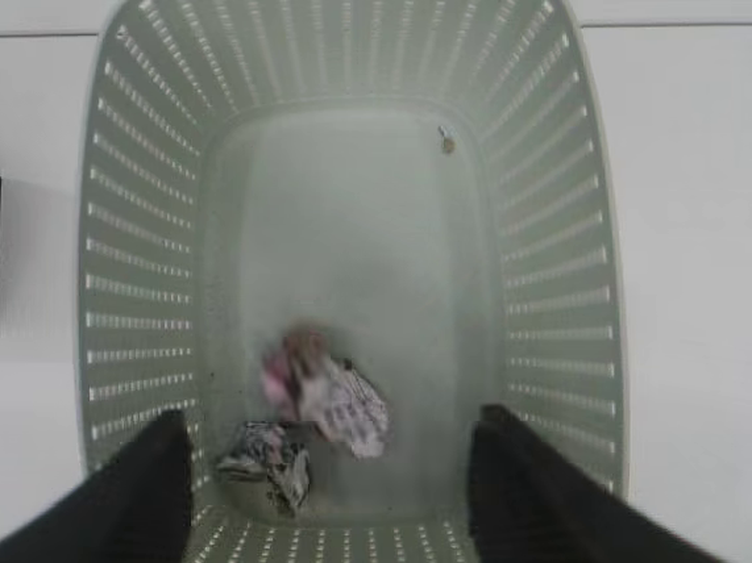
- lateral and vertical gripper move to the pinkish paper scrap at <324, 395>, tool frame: 0.001 meters right, 0.075 meters down.
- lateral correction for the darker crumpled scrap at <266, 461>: Left.
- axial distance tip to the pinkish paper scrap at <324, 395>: 0.124 meters.
